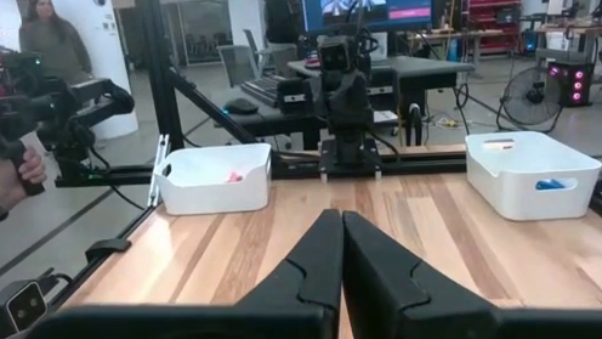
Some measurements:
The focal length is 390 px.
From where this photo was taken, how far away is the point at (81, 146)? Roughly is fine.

Measured from the camera, the point at (81, 146) is 84 cm away.

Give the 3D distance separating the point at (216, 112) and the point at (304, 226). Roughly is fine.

As the crow flies, the point at (216, 112) to the point at (304, 226) is 31 cm.

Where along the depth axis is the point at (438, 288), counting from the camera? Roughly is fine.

The depth of the point at (438, 288) is 6 cm.

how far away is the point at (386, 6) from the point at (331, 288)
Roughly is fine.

The vector from the point at (331, 288) to the point at (386, 6) has a length of 113 cm.

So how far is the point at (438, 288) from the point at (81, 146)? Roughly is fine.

The estimated distance from the point at (81, 146) to the point at (438, 288) is 92 cm.

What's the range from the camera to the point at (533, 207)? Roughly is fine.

The depth of the point at (533, 207) is 57 cm.

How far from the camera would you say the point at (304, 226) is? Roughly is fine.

The picture puts the point at (304, 226) at a depth of 62 cm.

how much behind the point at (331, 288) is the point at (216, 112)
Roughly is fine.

How much farther the point at (216, 112) is than the point at (331, 288) from the camera: 72 cm.

